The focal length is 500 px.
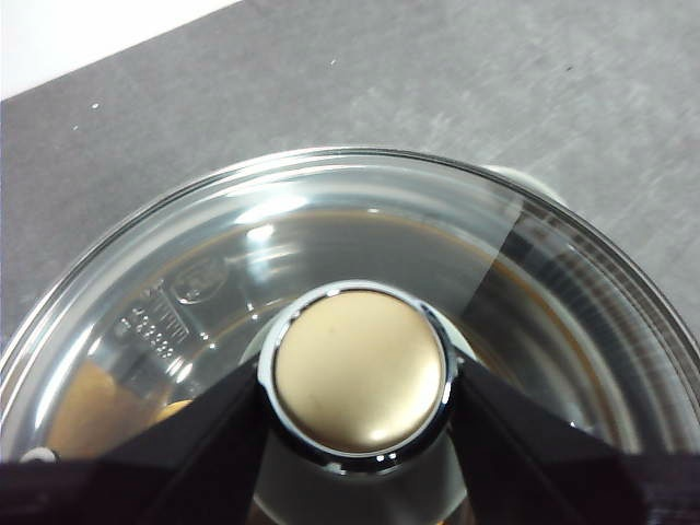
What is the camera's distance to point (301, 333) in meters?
0.108

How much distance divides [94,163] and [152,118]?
6.3 cm

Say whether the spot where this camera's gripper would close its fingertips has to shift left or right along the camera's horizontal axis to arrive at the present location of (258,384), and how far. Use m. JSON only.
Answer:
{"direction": "left", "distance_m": 0.022}

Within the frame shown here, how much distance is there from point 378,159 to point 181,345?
0.106 metres

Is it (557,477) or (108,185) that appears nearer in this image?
(557,477)

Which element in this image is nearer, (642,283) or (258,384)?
(258,384)

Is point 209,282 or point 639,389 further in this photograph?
point 209,282

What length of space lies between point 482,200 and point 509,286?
1.35 inches

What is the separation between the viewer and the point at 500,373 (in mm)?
193

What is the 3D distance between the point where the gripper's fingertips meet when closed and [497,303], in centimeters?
8.2

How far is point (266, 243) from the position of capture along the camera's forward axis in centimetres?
19.9

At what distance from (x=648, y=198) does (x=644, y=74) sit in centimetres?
15.6

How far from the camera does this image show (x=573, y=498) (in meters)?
0.067

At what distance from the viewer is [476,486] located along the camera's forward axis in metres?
0.103

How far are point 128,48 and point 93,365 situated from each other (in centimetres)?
41.4

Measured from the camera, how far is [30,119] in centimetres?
42.9

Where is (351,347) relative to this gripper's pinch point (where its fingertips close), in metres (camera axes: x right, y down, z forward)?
(-0.001, -0.009, -0.027)

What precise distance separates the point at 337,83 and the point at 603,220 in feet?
0.847

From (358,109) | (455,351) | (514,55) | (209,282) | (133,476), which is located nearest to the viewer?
(133,476)

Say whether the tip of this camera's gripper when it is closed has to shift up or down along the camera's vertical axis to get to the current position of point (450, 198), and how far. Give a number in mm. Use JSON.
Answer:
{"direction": "up", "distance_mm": 52}

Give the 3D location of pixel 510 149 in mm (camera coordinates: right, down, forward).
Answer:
(129, -97, 423)

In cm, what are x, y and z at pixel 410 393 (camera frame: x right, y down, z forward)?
(1.1, 2.6, 10.1)

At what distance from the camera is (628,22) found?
0.520 metres

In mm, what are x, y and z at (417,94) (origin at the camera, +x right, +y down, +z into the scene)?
(54, -155, 456)

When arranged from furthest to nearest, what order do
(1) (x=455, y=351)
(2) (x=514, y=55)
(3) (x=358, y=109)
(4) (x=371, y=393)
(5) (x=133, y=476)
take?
1. (2) (x=514, y=55)
2. (3) (x=358, y=109)
3. (1) (x=455, y=351)
4. (4) (x=371, y=393)
5. (5) (x=133, y=476)

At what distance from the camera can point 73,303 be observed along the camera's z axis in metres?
0.168

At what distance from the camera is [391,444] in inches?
3.80
